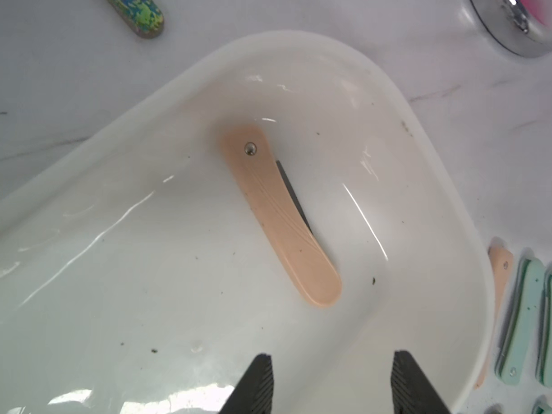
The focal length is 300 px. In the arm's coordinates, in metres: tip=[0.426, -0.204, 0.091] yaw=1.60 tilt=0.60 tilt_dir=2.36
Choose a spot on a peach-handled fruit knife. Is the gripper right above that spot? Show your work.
Peach-handled fruit knife: pixel (279, 218)
Spot straight below the gripper: (259, 287)
Gap right in the image ~ 0.010 m
Gap up in the image ~ 0.034 m
Image right, in the arm's axes = (cos(yaw), sin(yaw)) = (cos(1.60), sin(1.60)) = (-0.029, 1.000)
Image up, in the arm's axes = (-sin(yaw), cos(yaw)) = (-1.000, -0.029)
Move = gap right * image right + gap up * image up = 0.010 * (-0.029, 1.000) + 0.034 * (-1.000, -0.029) = (-0.034, 0.009) m
New position = tip + move = (0.426, -0.204) + (-0.034, 0.009) = (0.392, -0.195) m
Length of the move = sqrt((-0.034)**2 + 0.009**2) = 0.035 m
Lined up (within 0.02 m)? 0.035 >= 0.02, so no
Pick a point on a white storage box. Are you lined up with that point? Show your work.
White storage box: pixel (83, 296)
Spot straight below the gripper: (259, 287)
Gap right in the image ~ -0.074 m
Gap up in the image ~ 0.008 m (measured parallel to the ground, though from here the point appears below the landing spot)
Image right, in the arm's axes = (cos(yaw), sin(yaw)) = (cos(1.60), sin(1.60)) = (-0.029, 1.000)
Image up, in the arm's axes = (-sin(yaw), cos(yaw)) = (-1.000, -0.029)
Move = gap right * image right + gap up * image up = -0.074 * (-0.029, 1.000) + 0.008 * (-1.000, -0.029) = (-0.006, -0.074) m
New position = tip + move = (0.426, -0.204) + (-0.006, -0.074) = (0.420, -0.278) m
Length of the move = sqrt((-0.006)**2 + (-0.074)**2) = 0.074 m
Lined up (within 0.02 m)? 0.074 >= 0.02, so no
